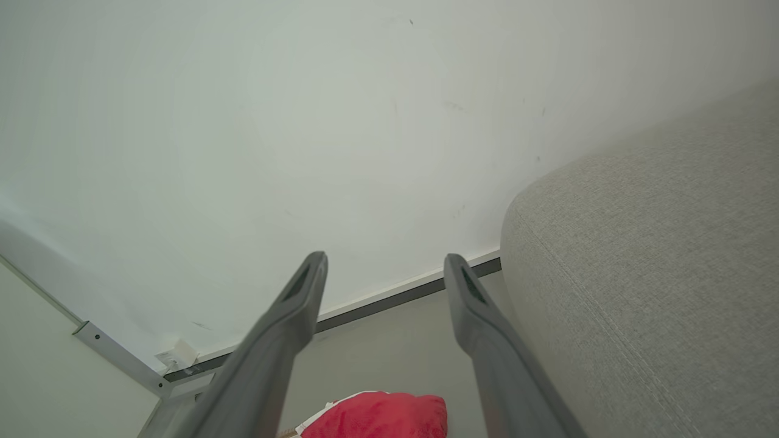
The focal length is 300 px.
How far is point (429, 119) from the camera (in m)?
0.593
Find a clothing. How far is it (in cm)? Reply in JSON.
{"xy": [377, 416], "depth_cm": 43.2}
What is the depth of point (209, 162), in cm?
64.2
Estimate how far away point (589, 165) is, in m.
0.369
